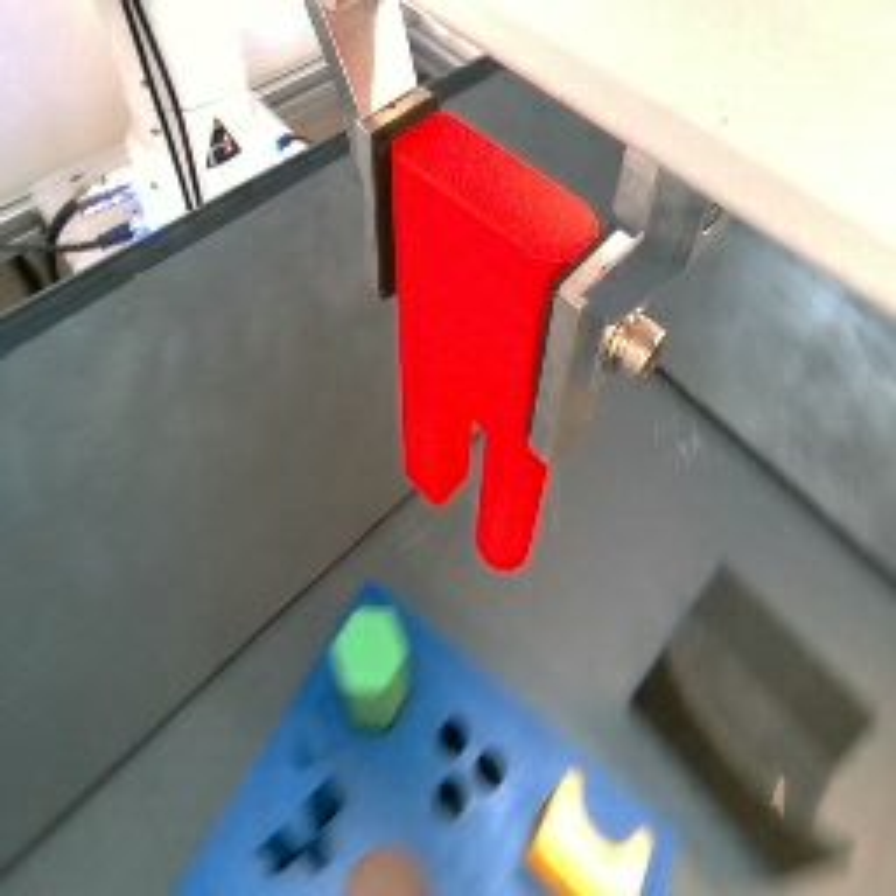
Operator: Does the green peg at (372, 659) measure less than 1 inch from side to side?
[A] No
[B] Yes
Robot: A
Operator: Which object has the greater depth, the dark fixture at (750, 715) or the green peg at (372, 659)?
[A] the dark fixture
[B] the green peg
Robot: A
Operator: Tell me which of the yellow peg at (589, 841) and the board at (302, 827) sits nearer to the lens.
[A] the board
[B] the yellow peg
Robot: B
